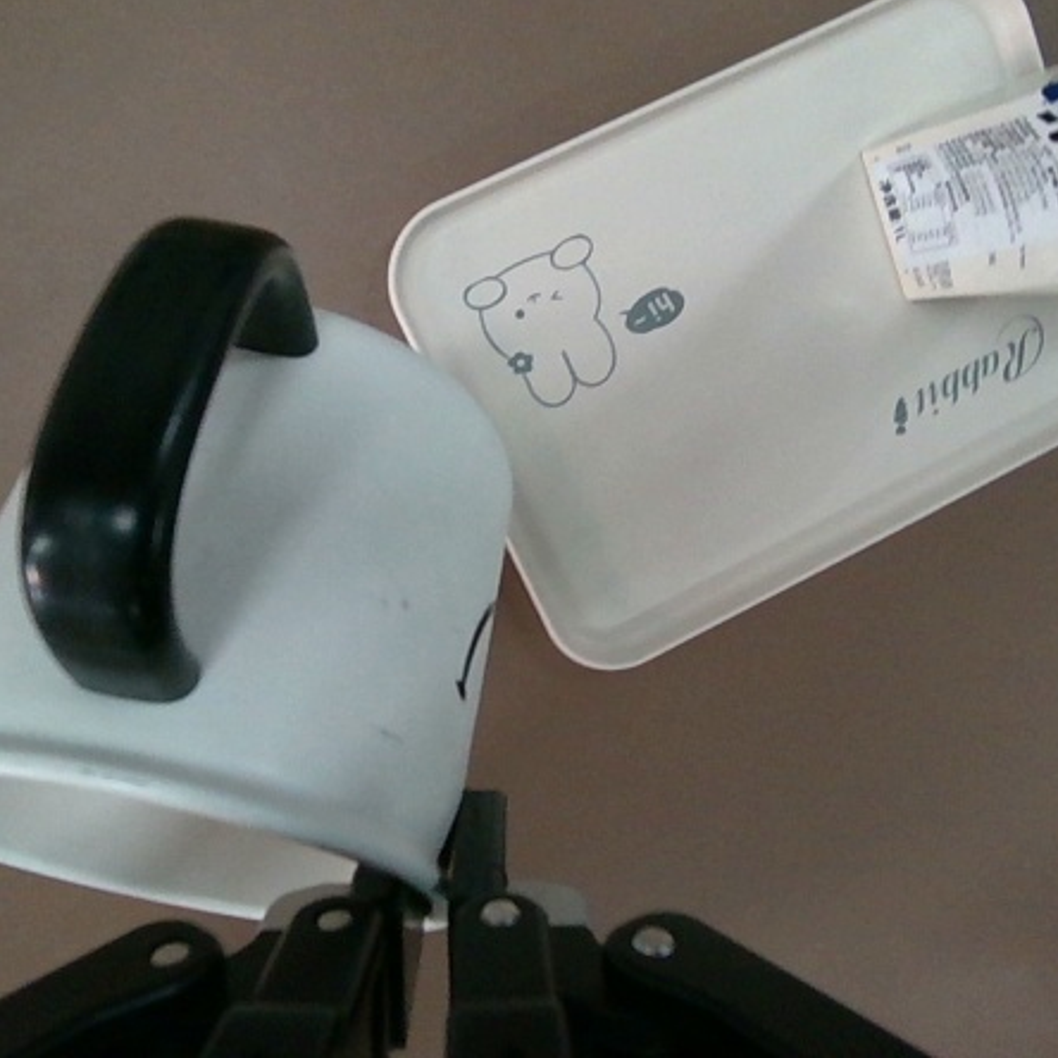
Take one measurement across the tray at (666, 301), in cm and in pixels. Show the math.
Actual span: about 22.0 cm
Opposite edges: (678, 94), (889, 531)
Span in the image = sqrt((889 - 678)^2 + (531 - 94)^2) = 485 px
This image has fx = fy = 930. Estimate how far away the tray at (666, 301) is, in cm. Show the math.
Depth = focal length * actual span / span in the image = 930 * 22.0 / 485 = 42.2 cm
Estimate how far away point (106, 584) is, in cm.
9.0
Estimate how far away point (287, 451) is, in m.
0.13
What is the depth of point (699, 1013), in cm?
9.7
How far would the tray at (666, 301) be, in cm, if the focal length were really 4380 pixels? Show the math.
Depth = focal length * actual span / span in the image = 4380 * 22.0 / 485 = 198.7 cm
